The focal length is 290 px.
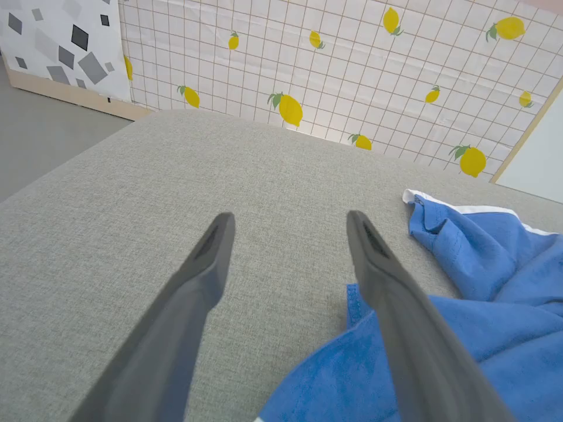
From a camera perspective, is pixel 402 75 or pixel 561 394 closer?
pixel 561 394

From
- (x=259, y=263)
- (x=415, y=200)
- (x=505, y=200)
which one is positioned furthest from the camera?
(x=505, y=200)

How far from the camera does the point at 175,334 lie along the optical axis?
6.7cm

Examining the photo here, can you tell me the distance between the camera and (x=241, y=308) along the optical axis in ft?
0.616

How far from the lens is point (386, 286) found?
78 millimetres

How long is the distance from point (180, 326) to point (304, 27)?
0.858 m

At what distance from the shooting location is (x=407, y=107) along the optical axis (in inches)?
32.10

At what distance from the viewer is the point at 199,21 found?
78.8 centimetres

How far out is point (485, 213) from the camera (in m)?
0.288

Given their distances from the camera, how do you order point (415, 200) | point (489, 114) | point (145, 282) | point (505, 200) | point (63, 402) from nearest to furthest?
1. point (63, 402)
2. point (145, 282)
3. point (415, 200)
4. point (505, 200)
5. point (489, 114)

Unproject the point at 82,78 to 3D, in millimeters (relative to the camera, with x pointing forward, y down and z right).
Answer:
(979, -473, -712)

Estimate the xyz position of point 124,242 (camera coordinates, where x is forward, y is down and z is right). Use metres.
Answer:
(0.213, 0.023, -0.118)

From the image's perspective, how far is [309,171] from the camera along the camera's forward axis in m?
0.328

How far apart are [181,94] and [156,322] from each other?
39.82 inches

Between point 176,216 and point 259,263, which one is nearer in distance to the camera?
point 259,263

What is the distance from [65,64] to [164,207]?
1.096 metres

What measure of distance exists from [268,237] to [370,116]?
74.3cm

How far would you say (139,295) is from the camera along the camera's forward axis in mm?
184

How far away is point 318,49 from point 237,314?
79.0 centimetres

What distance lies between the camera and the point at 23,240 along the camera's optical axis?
0.675 ft

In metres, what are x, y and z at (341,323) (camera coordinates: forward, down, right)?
(0.191, 0.074, 0.039)

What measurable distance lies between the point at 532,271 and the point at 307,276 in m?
0.174

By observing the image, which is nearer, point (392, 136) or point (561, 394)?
point (561, 394)
